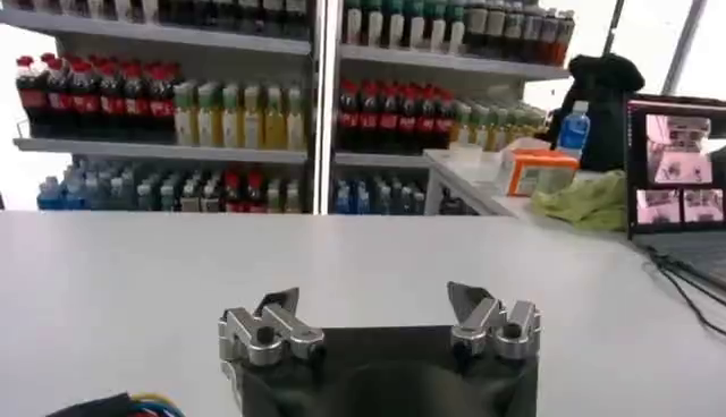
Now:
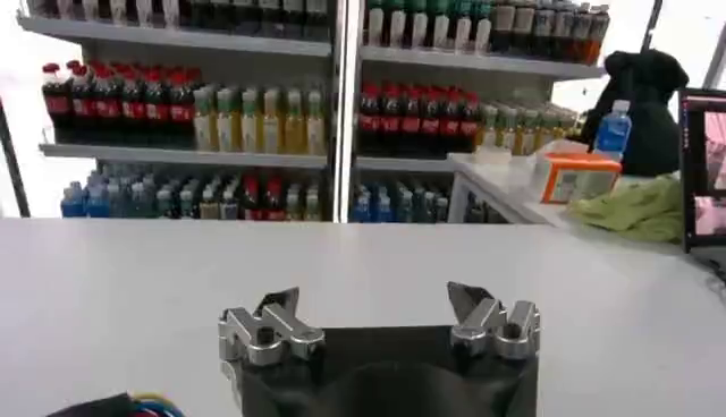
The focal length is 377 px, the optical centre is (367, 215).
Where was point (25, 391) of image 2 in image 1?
[40, 359]
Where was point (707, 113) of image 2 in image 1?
[648, 116]
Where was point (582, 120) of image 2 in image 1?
[549, 119]
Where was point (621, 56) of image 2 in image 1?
[583, 59]
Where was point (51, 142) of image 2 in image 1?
[26, 136]
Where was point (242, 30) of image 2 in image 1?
[222, 26]
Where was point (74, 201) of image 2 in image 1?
[51, 196]
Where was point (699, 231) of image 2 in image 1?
[640, 221]
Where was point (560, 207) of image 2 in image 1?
[524, 200]
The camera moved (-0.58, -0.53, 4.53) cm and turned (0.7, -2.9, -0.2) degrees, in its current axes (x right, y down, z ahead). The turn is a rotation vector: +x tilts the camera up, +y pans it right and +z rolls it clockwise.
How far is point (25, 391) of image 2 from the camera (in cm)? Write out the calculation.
In image 1: (40, 359)
Lens distortion: small
Corrected for the turn = (40, 359) rotated by (-0.7, 2.9, 0.2) degrees = (70, 357)
Disparity in x = 70 − 25 = 45 px
Pixels from centre = 70 − 367 = -297 px
Depth = (focal length × move right − pixels from centre × move ahead) / disparity = (377 × (-0.58) − (-297) × 4.53) / 45 = (-218.66 − (-1345.41)) / 45 = 1126.75 / 45 = 25.0 cm
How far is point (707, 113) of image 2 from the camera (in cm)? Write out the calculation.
In image 1: (648, 116)
Lens distortion: small
Corrected for the turn = (648, 116) rotated by (-0.7, 2.9, 0.2) degrees = (678, 118)
Disparity in x = 678 − 707 = -29 px
Pixels from centre = 678 − 367 = 311 px
Depth = (focal length × move right − pixels from centre × move ahead) / disparity = (377 × (-0.58) − 311 × 4.53) / (-29) = (-218.66 − 1408.83) / (-29) = -1627.49 / (-29) = 56.1 cm
